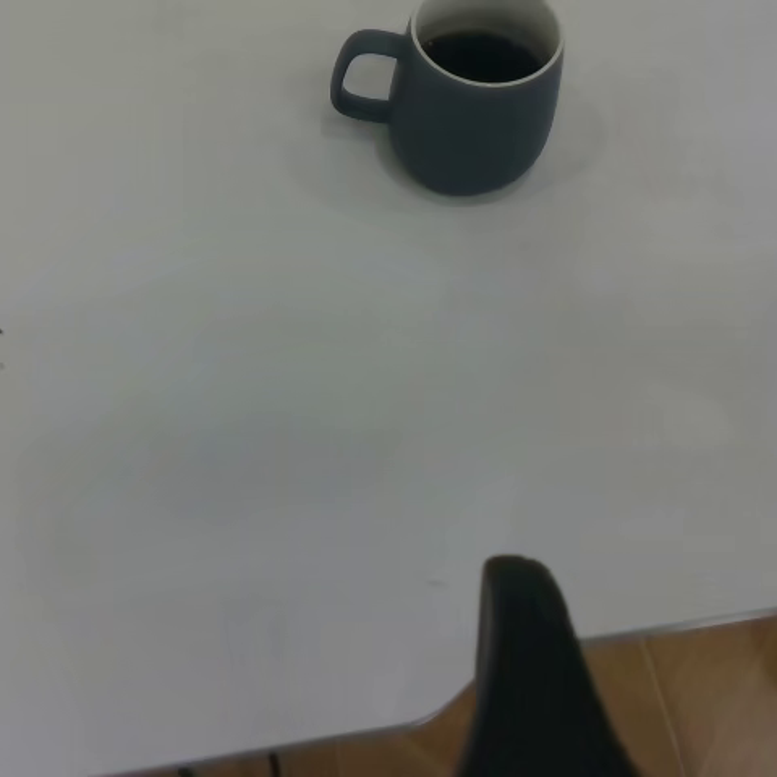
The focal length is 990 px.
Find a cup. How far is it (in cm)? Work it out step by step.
Pixel: (476, 122)
Endpoints: (331, 98), (557, 98)
Size in the image = 557 − 331 = 226 px
Real size ≈ 13.0 cm
Depth = focal length × real size / size in the image = 990 × 13.0 / 226 = 56.9 cm
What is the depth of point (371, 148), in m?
0.598
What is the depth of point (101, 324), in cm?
53.9
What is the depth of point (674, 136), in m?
0.605
